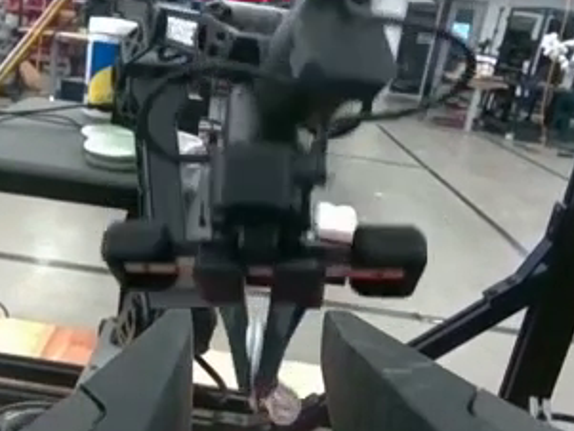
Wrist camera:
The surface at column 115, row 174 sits 946 mm from the camera.
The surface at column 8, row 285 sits 2452 mm from the camera.
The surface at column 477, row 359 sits 2589 mm from the camera.
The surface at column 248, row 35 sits 390 mm from the camera.
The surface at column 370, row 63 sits 332 mm from the camera.
